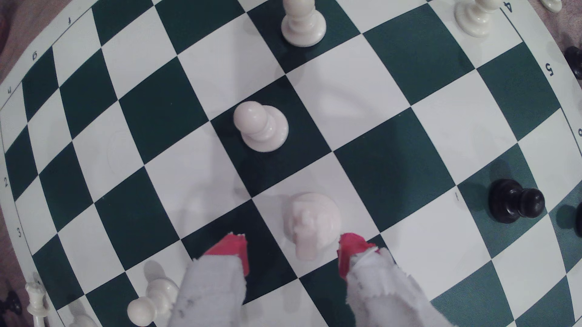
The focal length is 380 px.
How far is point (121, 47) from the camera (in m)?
0.15
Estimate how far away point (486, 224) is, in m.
0.13
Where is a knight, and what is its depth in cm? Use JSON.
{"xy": [310, 220], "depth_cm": 13.1}
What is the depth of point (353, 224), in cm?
13.9
